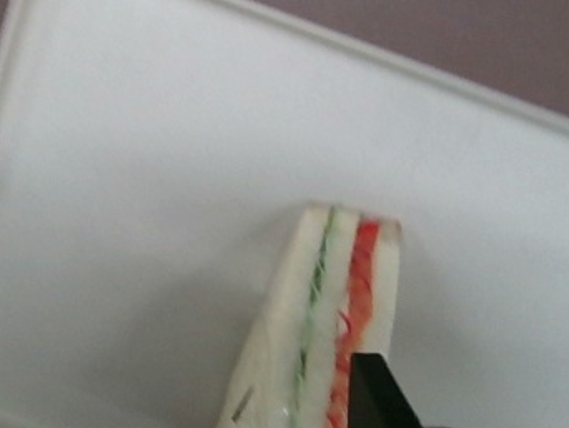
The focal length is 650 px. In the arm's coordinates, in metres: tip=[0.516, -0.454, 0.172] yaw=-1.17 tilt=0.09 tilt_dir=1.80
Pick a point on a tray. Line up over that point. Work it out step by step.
Tray: pixel (127, 179)
Spot straight below the gripper: (216, 209)
Offset right in the image ≈ -0.046 m
Offset up in the image ≈ 0.015 m
Image right, in the arm's axes = (cos(yaw), sin(yaw)) = (cos(-1.17), sin(-1.17)) = (0.390, -0.921)
Image up, in the arm's axes = (-sin(yaw), cos(yaw)) = (0.921, 0.390)
Move = offset right × image right + offset up × image up = -0.046 × (0.390, -0.921) + 0.015 × (0.921, 0.390) = (-0.004, 0.048) m
Target = tip + move = (0.516, -0.454) + (-0.004, 0.048) = (0.512, -0.406) m
Distance to move = √((-0.004)² + 0.048²) = 0.048 m
Lined up to begin with (within 0.02 m)? 0.048 ≥ 0.02, so no
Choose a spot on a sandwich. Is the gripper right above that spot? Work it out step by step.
Sandwich: pixel (320, 373)
Spot straight below the gripper: (216, 209)
Offset right in the image ≈ 0.049 m
Offset up in the image ≈ -0.061 m
Image right, in the arm's axes = (cos(yaw), sin(yaw)) = (cos(-1.17), sin(-1.17)) = (0.390, -0.921)
Image up, in the arm's axes = (-sin(yaw), cos(yaw)) = (0.921, 0.390)
Move = offset right × image right + offset up × image up = 0.049 × (0.390, -0.921) + (-0.061) × (0.921, 0.390) = (-0.037, -0.069) m
Target = tip + move = (0.516, -0.454) + (-0.037, -0.069) = (0.479, -0.523) m
Distance to move = √((-0.037)² + (-0.069)²) = 0.078 m
Lined up (within 0.02 m)? 0.078 ≥ 0.02, so no
